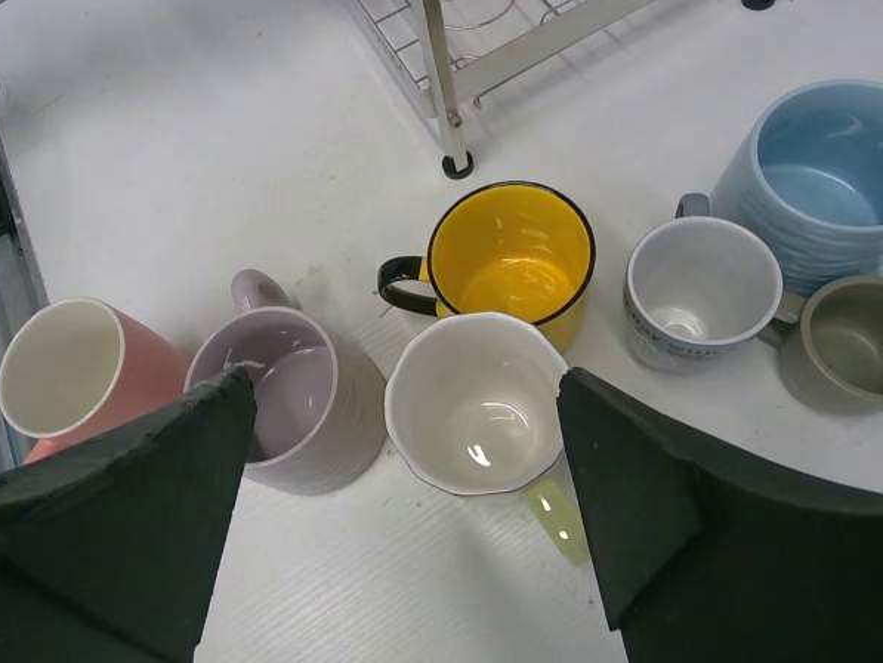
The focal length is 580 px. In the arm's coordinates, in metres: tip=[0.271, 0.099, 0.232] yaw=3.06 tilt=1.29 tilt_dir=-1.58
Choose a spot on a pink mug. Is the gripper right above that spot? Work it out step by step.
Pink mug: pixel (82, 370)
Spot straight below the gripper: (488, 478)
Gap right in the picture ≈ -0.252 m
Gap up in the picture ≈ 0.065 m
Picture right, in the arm's axes = (cos(yaw), sin(yaw)) = (cos(3.06), sin(3.06)) = (-0.997, 0.082)
Picture up, in the arm's axes = (-sin(yaw), cos(yaw)) = (-0.082, -0.997)
Move = gap right × picture right + gap up × picture up = -0.252 × (-0.997, 0.082) + 0.065 × (-0.082, -0.997) = (0.246, -0.085) m
New position = tip + move = (0.271, 0.099) + (0.246, -0.085) = (0.517, 0.014) m
Distance to move = √(0.246² + (-0.085)²) = 0.260 m
Lined up (within 0.02 m)? 0.260 ≥ 0.02, so no
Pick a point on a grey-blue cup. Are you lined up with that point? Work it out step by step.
Grey-blue cup: pixel (802, 182)
Spot straight below the gripper: (488, 478)
Gap right in the picture ≈ 0.204 m
Gap up in the picture ≈ 0.172 m
Picture right, in the arm's axes = (cos(yaw), sin(yaw)) = (cos(3.06), sin(3.06)) = (-0.997, 0.082)
Picture up, in the arm's axes = (-sin(yaw), cos(yaw)) = (-0.082, -0.997)
Move = gap right × picture right + gap up × picture up = 0.204 × (-0.997, 0.082) + 0.172 × (-0.082, -0.997) = (-0.217, -0.155) m
New position = tip + move = (0.271, 0.099) + (-0.217, -0.155) = (0.054, -0.056) m
Distance to move = √((-0.217)² + (-0.155)²) = 0.267 m
Lined up (within 0.02 m)? 0.267 ≥ 0.02, so no
